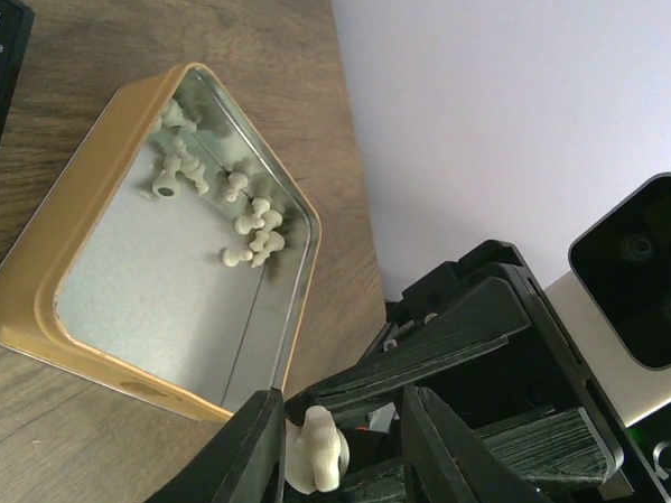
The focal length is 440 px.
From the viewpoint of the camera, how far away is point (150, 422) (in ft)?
0.93

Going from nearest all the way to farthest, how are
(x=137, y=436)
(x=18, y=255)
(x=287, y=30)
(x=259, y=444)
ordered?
(x=259, y=444) → (x=18, y=255) → (x=137, y=436) → (x=287, y=30)

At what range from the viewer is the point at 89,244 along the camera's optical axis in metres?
0.25

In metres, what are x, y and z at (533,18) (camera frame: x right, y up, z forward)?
(0.249, 0.293, 0.544)

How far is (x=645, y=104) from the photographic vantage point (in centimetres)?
52.3

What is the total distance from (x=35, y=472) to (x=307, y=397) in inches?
7.90

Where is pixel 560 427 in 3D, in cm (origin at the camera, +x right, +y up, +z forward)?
(6.2, -4.8, 11.9)

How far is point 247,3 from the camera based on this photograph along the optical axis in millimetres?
412

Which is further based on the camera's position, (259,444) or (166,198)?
(166,198)

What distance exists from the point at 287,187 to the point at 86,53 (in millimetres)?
161

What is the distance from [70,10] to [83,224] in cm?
14.4

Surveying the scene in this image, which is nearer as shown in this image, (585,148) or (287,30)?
(287,30)

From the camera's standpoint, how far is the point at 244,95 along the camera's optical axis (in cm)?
39.8

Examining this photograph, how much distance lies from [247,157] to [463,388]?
0.25 meters

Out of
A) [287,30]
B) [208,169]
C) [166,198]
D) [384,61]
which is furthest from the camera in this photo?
[384,61]

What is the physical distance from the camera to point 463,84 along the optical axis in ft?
1.96

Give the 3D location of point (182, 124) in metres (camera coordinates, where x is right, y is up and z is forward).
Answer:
(-0.106, 0.087, 0.304)

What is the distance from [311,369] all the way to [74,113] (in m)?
0.33

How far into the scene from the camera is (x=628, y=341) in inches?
4.81

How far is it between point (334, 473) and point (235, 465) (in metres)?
0.04

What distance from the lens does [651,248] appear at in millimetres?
111

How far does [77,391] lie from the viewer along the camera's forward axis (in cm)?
24.3

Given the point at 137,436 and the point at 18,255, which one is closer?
the point at 18,255
